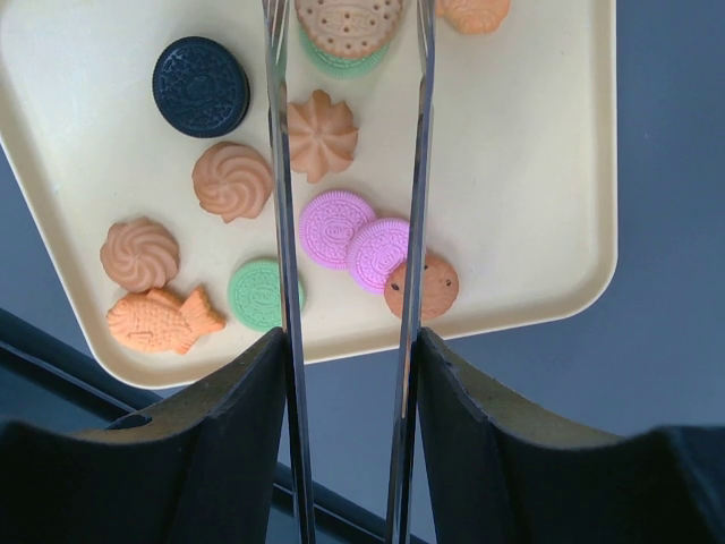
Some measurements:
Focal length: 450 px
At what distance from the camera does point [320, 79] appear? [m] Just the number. 0.222
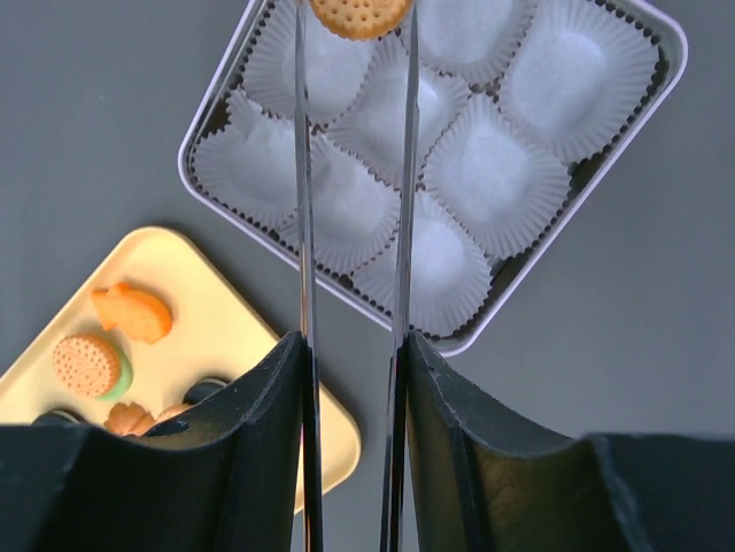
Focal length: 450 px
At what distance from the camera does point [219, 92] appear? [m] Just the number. 0.232
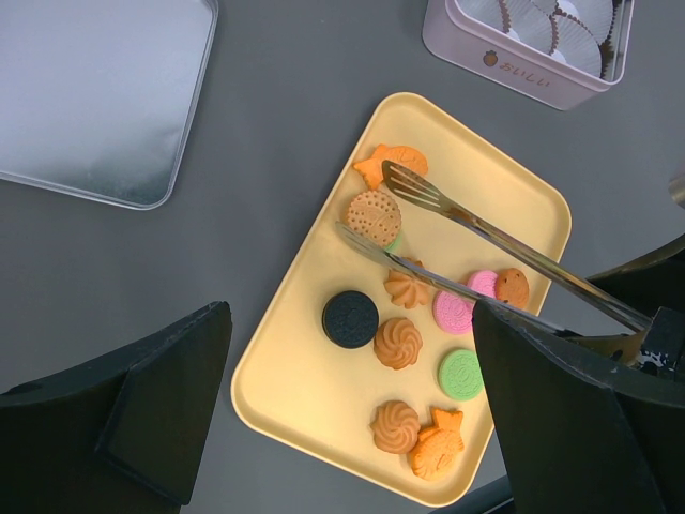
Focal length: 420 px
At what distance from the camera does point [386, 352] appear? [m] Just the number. 0.336
